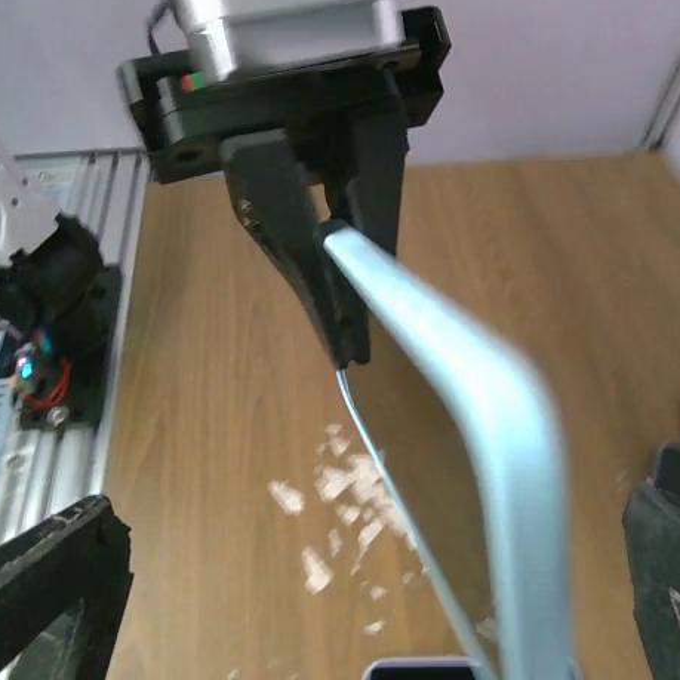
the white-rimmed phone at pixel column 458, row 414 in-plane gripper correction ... 1.1 cm right, 2.4 cm up
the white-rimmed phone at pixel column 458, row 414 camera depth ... 8.2 cm
